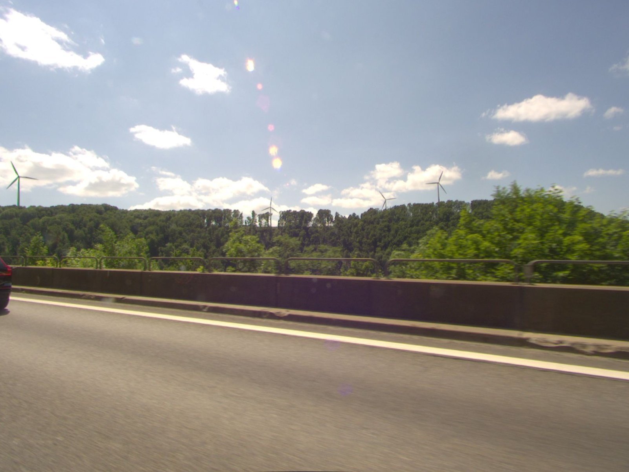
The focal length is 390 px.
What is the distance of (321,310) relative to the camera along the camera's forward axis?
8343 mm

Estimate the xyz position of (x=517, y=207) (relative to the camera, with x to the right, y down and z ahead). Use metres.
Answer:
(7.28, -0.97, 14.16)

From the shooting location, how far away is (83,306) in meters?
10.0

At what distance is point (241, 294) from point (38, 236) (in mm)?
22220

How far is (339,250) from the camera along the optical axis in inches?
628

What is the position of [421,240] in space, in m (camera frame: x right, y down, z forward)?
(5.09, 0.20, 18.65)

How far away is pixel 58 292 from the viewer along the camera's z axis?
12.4m

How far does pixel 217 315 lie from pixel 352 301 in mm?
3087

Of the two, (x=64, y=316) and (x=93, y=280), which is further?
(x=93, y=280)

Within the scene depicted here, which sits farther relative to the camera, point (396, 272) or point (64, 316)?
point (396, 272)

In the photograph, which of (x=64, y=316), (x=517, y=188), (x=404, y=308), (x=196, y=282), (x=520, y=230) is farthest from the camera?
(x=517, y=188)

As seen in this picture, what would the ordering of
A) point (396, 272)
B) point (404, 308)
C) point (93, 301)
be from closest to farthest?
1. point (404, 308)
2. point (93, 301)
3. point (396, 272)

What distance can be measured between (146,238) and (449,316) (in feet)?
80.8

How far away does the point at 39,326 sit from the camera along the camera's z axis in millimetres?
7474

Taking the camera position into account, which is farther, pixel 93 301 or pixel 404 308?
pixel 93 301

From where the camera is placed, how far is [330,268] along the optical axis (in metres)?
15.9

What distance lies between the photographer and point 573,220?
12635 millimetres

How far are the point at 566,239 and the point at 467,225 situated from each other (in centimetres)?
292

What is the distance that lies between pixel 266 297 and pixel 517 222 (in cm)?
1019

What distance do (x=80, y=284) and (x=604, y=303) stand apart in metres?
14.2

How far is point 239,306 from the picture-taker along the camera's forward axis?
359 inches

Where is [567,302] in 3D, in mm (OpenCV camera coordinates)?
(3921, 999, 6115)

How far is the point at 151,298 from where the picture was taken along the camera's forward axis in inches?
413
